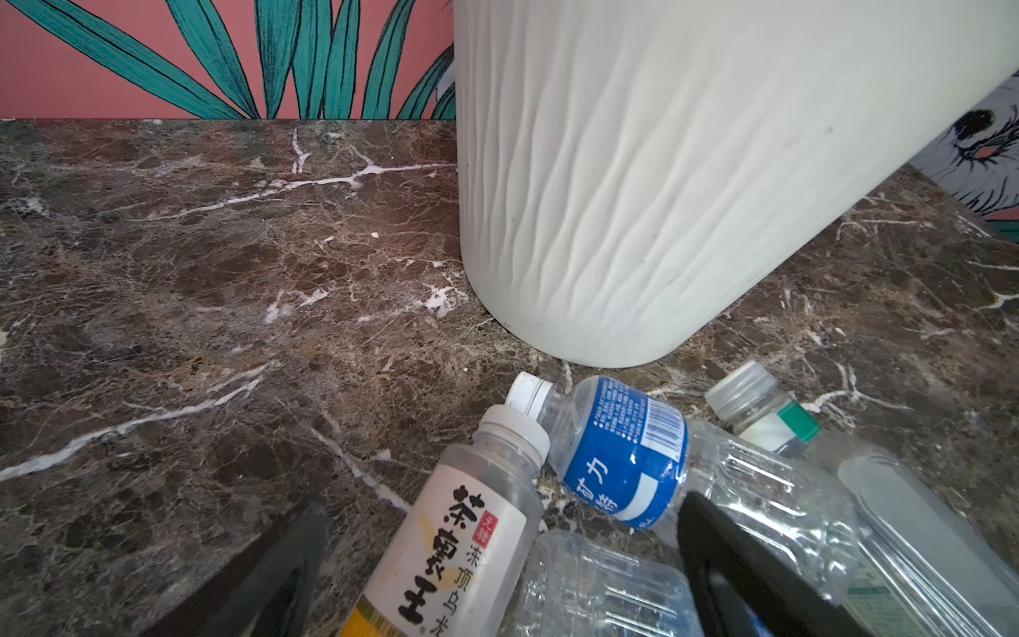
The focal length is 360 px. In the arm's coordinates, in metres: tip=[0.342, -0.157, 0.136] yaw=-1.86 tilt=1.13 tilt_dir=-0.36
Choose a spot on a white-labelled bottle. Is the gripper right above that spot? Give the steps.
White-labelled bottle: pixel (463, 540)
Going straight down, the gripper lands at: (473, 546)
Offset right in the picture ≈ -0.005 m
Offset up in the picture ≈ 0.002 m
Picture right, in the arm's axes = (cos(yaw), sin(yaw)) = (cos(-1.86), sin(-1.86)) = (-0.285, -0.958)
Picture up, in the arm's axes = (-sin(yaw), cos(yaw)) = (0.958, -0.285)
Move = offset right × picture right + offset up × picture up = -0.005 × (-0.285, -0.958) + 0.002 × (0.958, -0.285) = (0.003, 0.004) m
New position = tip + move = (0.342, -0.157) + (0.003, 0.004) = (0.345, -0.153) m
Distance to move = √(0.003² + 0.004²) = 0.005 m
Lined up (within 0.02 m)? 0.005 < 0.02, so yes
